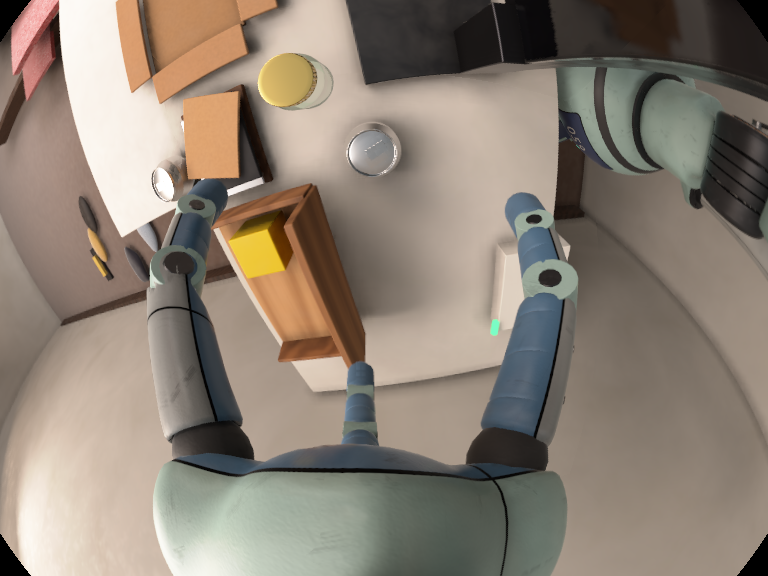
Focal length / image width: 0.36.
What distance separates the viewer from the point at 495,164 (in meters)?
0.348

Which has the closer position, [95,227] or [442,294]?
[442,294]

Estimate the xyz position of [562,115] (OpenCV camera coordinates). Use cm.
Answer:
(31.5, -30.4, 34.5)

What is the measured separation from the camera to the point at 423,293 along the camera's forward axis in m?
0.494

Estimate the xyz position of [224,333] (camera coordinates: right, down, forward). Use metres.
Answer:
(-0.650, 0.185, 0.979)

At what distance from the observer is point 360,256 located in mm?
441

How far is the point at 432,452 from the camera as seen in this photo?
0.527 metres

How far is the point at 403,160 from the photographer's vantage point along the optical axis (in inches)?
13.64

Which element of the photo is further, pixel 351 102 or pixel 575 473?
pixel 575 473

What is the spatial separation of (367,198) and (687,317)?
3.799 feet

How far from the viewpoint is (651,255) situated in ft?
2.453

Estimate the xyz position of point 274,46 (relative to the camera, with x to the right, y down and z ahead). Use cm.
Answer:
(-13.9, -30.8, 23.4)

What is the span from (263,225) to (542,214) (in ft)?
0.991

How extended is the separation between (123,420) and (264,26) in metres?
1.339

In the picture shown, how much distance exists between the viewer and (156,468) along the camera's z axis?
0.518 m

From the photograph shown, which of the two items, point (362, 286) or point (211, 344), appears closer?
point (211, 344)

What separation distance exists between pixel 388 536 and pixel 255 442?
78.1cm

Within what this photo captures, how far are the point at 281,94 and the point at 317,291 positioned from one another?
20.3 centimetres

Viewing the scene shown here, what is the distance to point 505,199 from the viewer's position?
15.05 inches

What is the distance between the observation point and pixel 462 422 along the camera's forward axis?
1.864ft

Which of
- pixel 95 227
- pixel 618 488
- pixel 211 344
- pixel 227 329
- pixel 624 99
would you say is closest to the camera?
pixel 211 344

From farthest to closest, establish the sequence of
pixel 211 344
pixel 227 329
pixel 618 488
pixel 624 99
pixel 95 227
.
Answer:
1. pixel 95 227
2. pixel 227 329
3. pixel 618 488
4. pixel 624 99
5. pixel 211 344

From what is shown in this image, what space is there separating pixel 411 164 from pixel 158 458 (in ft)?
3.503
